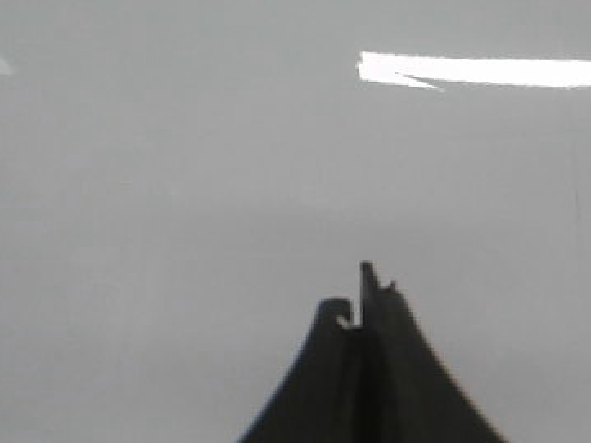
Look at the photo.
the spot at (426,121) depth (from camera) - 35 cm
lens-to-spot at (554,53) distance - 34 cm
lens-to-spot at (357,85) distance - 35 cm
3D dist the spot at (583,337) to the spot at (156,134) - 21 cm
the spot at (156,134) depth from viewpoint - 37 cm
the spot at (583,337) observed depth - 35 cm
